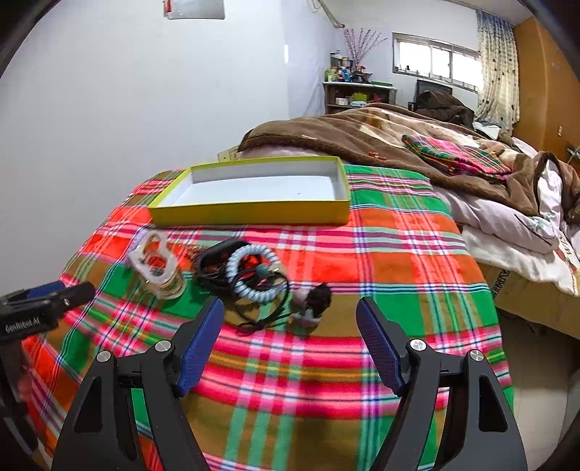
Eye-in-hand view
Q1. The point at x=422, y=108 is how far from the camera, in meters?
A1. 1.598 m

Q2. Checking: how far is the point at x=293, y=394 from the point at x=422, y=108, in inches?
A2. 96.2 in

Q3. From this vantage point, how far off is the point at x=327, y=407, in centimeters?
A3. 11.6 cm

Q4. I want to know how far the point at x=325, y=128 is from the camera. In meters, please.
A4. 0.580 m

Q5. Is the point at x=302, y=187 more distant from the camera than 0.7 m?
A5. No

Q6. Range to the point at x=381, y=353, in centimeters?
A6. 7.7 cm

